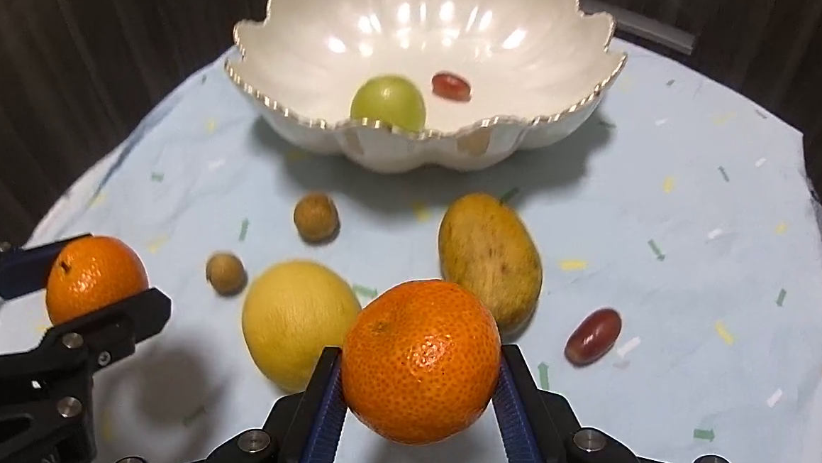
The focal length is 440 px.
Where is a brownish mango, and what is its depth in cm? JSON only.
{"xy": [489, 258], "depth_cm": 20.1}
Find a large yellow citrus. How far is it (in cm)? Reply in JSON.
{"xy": [300, 322], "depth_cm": 16.5}
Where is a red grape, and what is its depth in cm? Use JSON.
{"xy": [452, 86], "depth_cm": 30.4}
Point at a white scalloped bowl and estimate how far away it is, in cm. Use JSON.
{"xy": [598, 88], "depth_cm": 21.6}
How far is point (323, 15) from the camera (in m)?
0.347
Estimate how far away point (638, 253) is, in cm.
23.4
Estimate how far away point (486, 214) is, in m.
0.213
